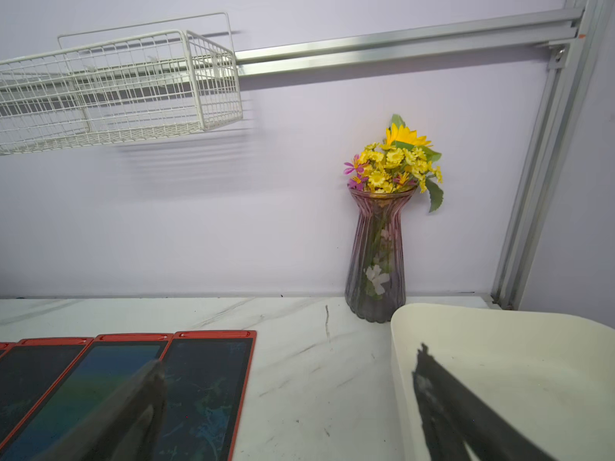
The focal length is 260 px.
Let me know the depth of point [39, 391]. About 34.5 cm from the camera.
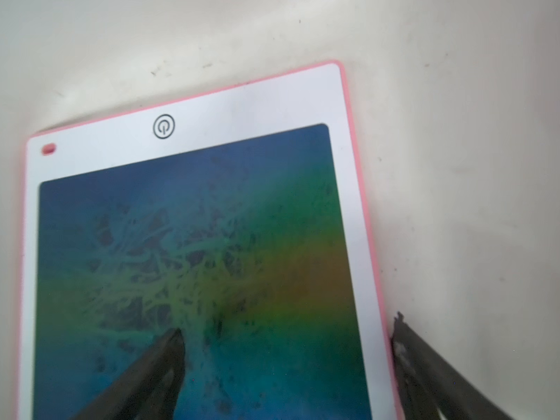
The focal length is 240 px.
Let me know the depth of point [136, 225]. About 11.7 cm from the camera.
